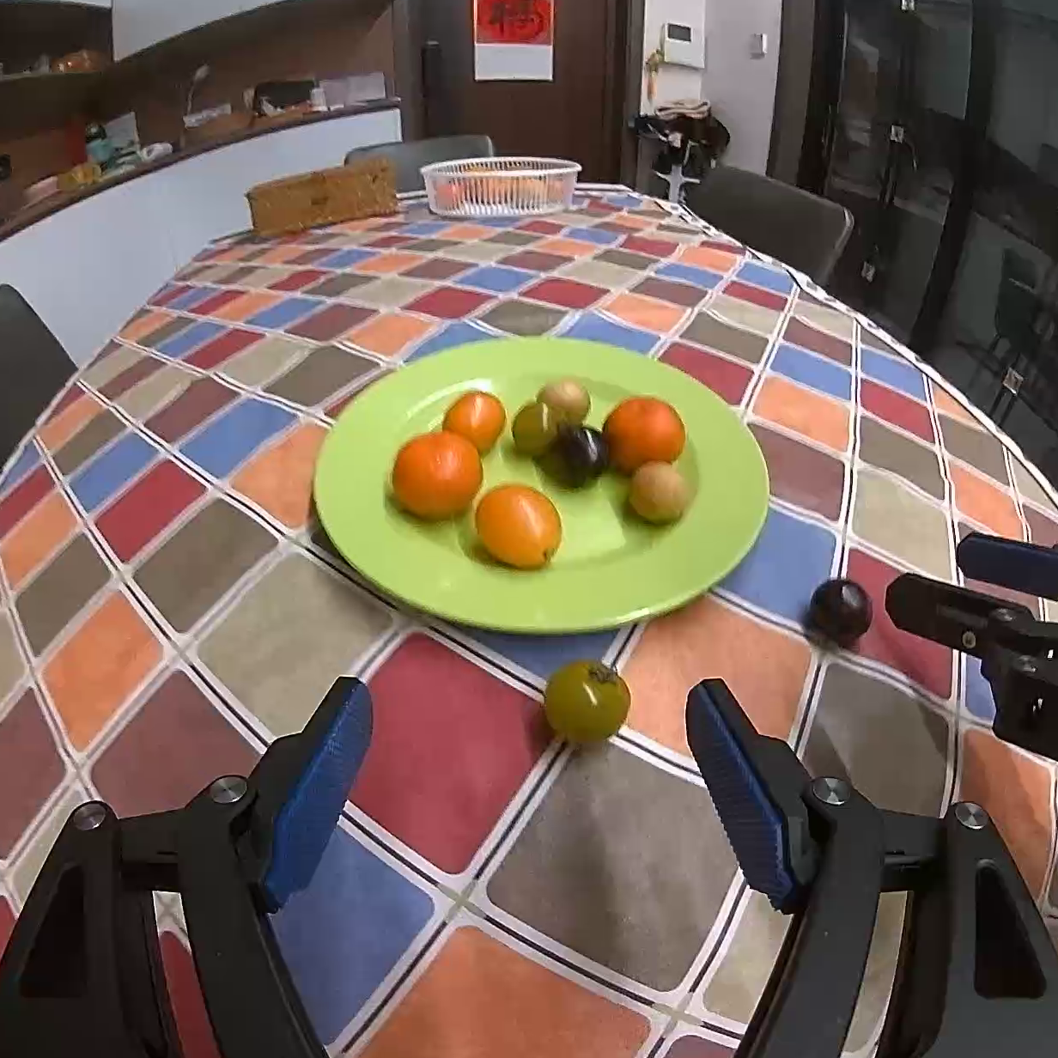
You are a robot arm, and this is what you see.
Please state where the dark plum is relative to the camera as three numbers (x, y, z) in cm, using axes x forward, y left, z up. 18.3, -12.4, -2.5
